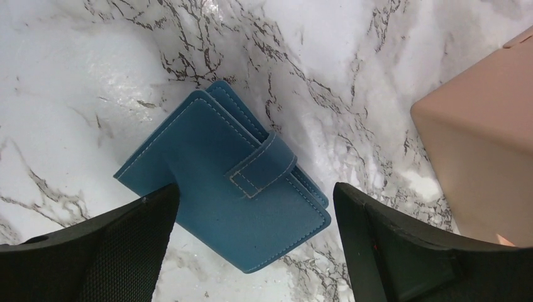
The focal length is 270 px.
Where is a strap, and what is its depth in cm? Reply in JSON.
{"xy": [269, 163], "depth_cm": 14.1}
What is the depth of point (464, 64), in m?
0.164
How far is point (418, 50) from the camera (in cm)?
15.6
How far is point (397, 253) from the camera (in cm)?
7.8
